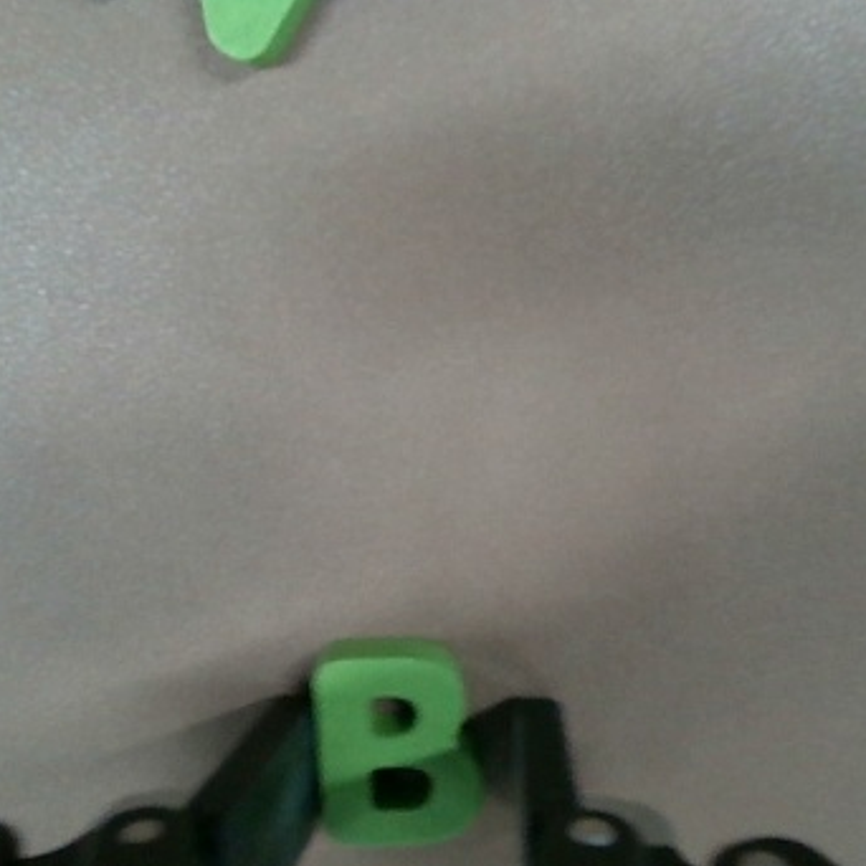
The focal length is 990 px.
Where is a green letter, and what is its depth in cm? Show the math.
Position in the image: (398, 776)
Edge pixels: (388, 640), (407, 844)
Span in the image = √((407 − 388)² + (844 − 640)²) = 205 px
Physical span ≈ 3.0 cm
Distance from the camera = focal length × physical span / span in the image = 990 × 3.0 / 205 = 14.5 cm
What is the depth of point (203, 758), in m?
0.15
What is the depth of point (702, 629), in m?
0.15
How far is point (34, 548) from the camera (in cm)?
14.6
